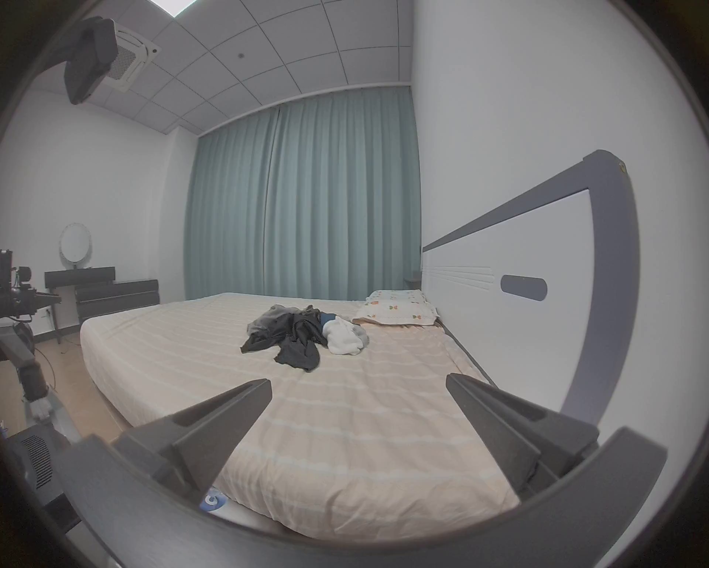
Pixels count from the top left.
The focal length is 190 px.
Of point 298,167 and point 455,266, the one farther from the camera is point 298,167.
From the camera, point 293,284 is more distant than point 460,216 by 1.37 meters.
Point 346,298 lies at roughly 1.95 meters from the camera.
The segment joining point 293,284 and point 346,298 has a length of 0.61 meters.
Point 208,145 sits 2.13 meters from the camera.
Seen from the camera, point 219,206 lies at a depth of 2.15 meters.
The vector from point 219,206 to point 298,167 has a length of 1.24 meters.
